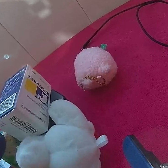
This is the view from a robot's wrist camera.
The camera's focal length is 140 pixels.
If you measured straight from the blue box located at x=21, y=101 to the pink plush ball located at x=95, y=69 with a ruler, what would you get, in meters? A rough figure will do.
0.10m
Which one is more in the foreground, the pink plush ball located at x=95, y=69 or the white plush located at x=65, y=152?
the white plush
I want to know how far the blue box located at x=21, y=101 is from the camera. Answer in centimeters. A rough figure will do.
14cm
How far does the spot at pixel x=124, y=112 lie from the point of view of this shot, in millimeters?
164mm
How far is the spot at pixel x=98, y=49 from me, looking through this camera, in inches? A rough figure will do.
8in
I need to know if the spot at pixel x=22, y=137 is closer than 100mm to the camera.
no
